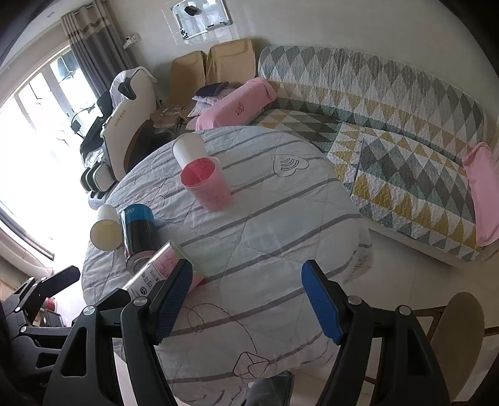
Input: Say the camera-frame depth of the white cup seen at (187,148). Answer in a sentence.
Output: The white cup seen at (187,148) appears at a camera distance of 33.9 cm.
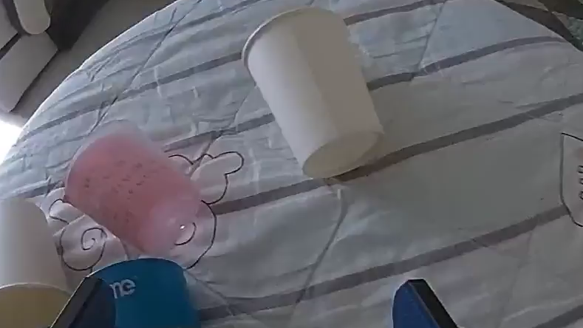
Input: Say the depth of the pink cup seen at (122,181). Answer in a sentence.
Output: The pink cup seen at (122,181) appears at a camera distance of 25.8 cm.
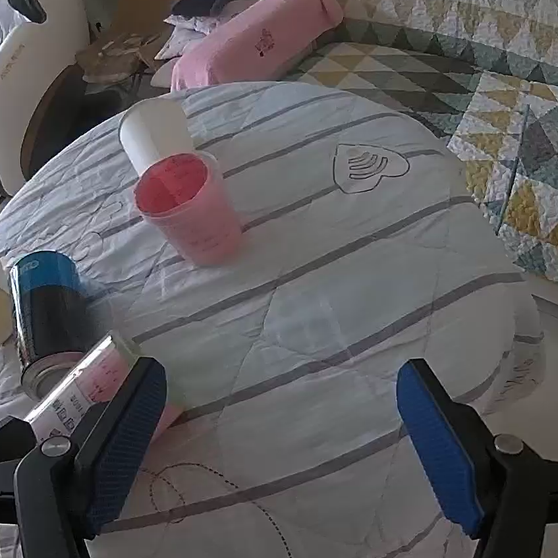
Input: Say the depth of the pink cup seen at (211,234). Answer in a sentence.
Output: The pink cup seen at (211,234) appears at a camera distance of 28.4 cm.
